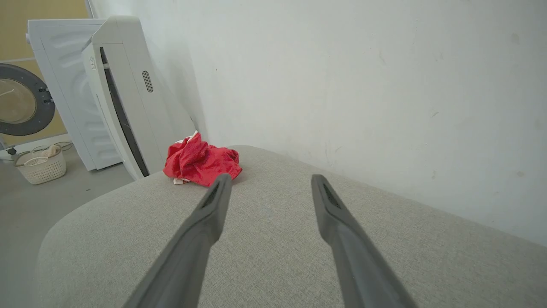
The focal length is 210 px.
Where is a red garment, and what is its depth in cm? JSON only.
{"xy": [198, 161], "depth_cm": 43.3}
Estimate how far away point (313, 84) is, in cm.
57.3
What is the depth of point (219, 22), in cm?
75.5
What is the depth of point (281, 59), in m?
0.620
